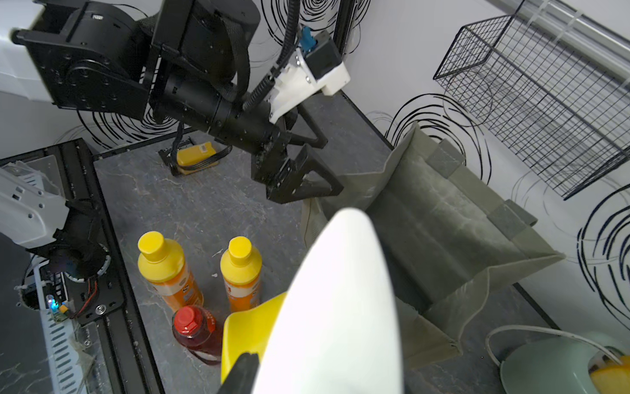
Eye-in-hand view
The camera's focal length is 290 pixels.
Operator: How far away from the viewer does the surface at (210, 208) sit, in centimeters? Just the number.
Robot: 63.8
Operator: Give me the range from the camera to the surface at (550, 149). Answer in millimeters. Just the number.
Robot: 559
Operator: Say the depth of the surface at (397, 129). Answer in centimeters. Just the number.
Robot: 85.6
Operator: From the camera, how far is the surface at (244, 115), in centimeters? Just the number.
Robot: 28.9
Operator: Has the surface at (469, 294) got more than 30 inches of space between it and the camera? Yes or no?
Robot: No
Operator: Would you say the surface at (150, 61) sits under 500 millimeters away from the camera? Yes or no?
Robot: Yes
